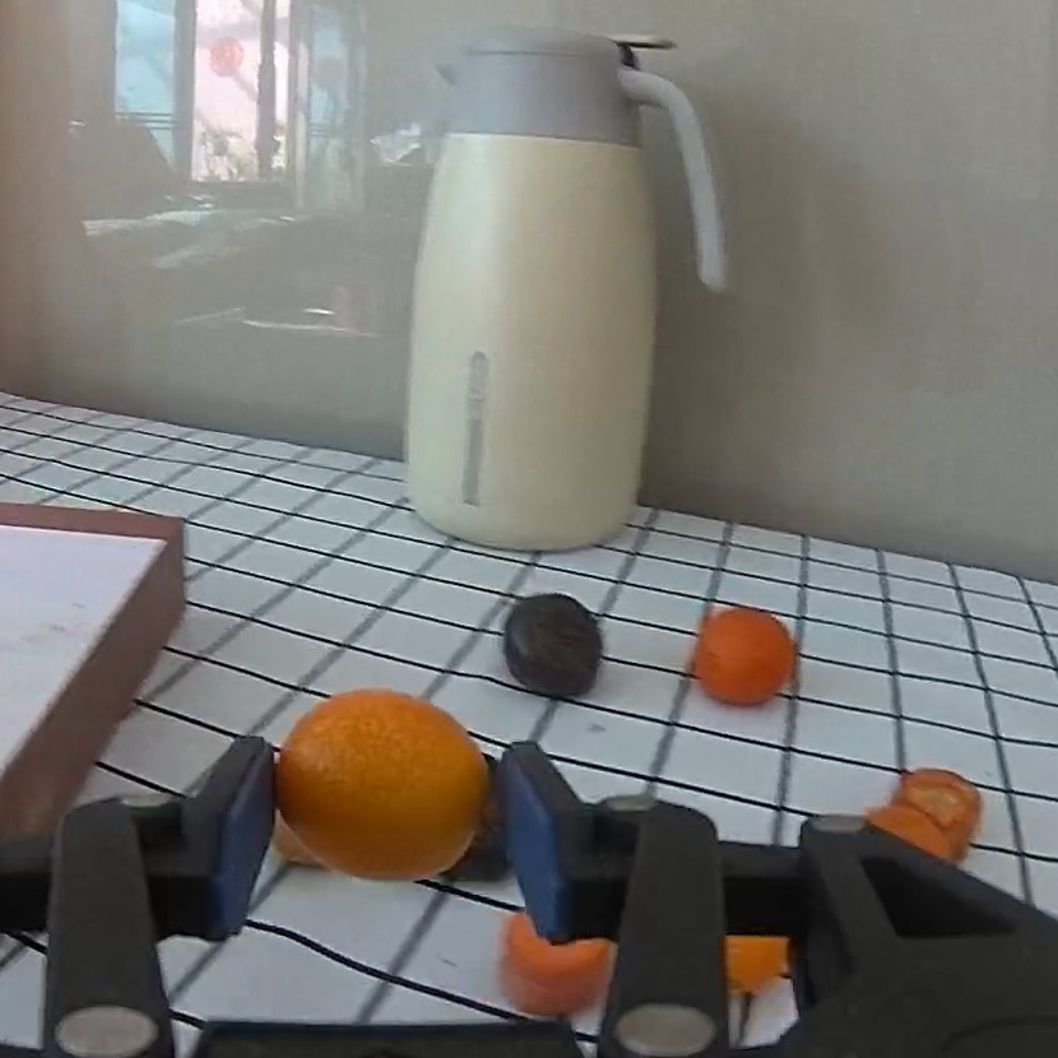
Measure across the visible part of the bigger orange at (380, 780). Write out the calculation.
True size: about 2.8 cm
Endpoints: (352, 874), (407, 696)
Apparent size = sqrt((407 - 352)^2 + (874 - 696)^2) = 186 px
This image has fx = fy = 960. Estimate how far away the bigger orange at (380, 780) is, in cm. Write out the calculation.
Distance = focal length * true size / apparent size = 960 * 2.8 / 186 = 14.5 cm
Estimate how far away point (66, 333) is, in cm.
76.4
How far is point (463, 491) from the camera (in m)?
0.494
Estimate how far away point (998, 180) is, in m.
0.442
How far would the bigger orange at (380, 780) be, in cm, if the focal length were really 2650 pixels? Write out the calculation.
Distance = focal length * true size / apparent size = 2650 * 2.8 / 186 = 39.9 cm
